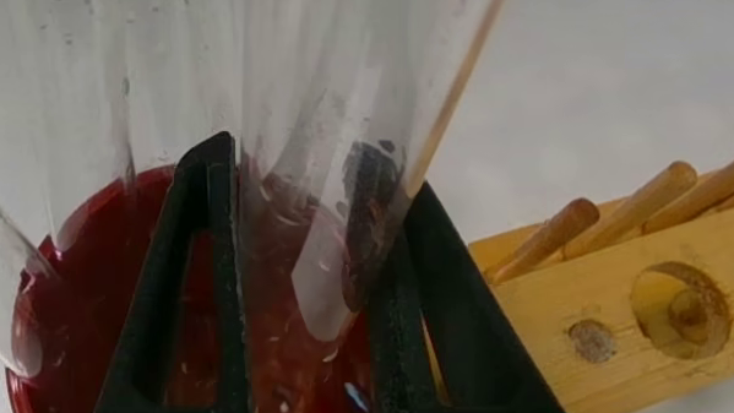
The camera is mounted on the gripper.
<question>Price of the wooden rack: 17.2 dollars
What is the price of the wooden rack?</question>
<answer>The wooden rack costs 17.2 dollars.</answer>
<question>Give the depth of the cup at (86, 308) relative to the camera. Report lengths in inches. A rough figure will do. Just the number.</question>
<answer>6</answer>
<question>What distance separates the spot at (484, 202) from the spot at (728, 325)? Report lengths in inches. A rough figure will do. Just the number.</question>
<answer>4</answer>
<question>Quick check: how far is the cup at (86, 308) from the spot at (723, 150)? Report lengths in inches. A rough figure will do. Just the number.</question>
<answer>10</answer>
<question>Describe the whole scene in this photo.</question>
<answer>Several clear, glassy tubes stand in a round red container, with the dark gripper fingers reaching in among them. To the right is a yellowish wooden rack with rounded pegs and a round hole in it. Everything sits against a plain, pale grey surface.</answer>
<question>is the spot at (16, 92) behind the spot at (570, 39) depth-wise
True or false?</question>
<answer>False.</answer>
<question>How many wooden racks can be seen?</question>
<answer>One wooden rack.</answer>
